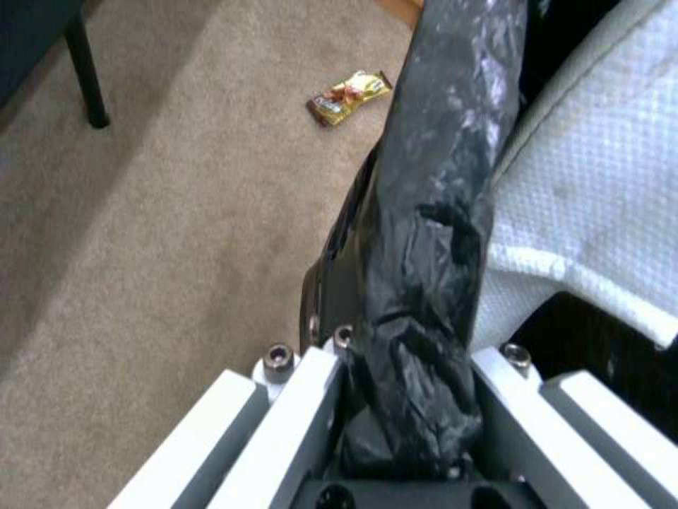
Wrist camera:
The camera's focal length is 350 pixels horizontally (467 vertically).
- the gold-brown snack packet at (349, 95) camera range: 77.3 centimetres.
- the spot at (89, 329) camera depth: 46.6 centimetres.
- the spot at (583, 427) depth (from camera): 7.2 centimetres.
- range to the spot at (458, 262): 7.7 centimetres.
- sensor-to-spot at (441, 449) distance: 6.8 centimetres.
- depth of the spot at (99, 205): 52.0 centimetres.
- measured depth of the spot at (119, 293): 49.4 centimetres.
